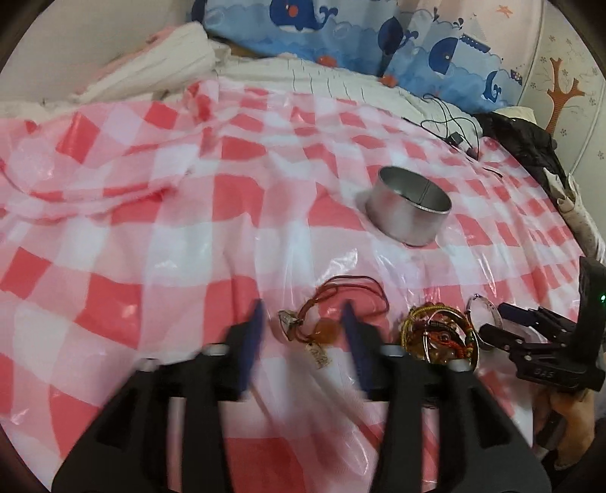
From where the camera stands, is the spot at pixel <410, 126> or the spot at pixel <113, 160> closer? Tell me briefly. It's the spot at pixel <113, 160>.
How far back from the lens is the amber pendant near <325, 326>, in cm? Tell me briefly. Close to 15.4 centimeters.
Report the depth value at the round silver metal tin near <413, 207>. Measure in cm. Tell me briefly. Looks like 21.6 centimeters.
